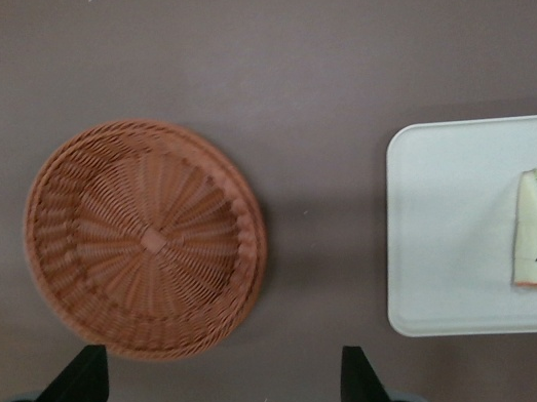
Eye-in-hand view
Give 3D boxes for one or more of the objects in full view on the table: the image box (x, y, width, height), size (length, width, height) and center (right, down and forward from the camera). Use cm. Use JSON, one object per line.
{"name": "brown wicker basket", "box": [25, 120, 242, 240], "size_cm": [28.1, 28.0, 5.7], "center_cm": [-14.6, 4.9, 48.7]}

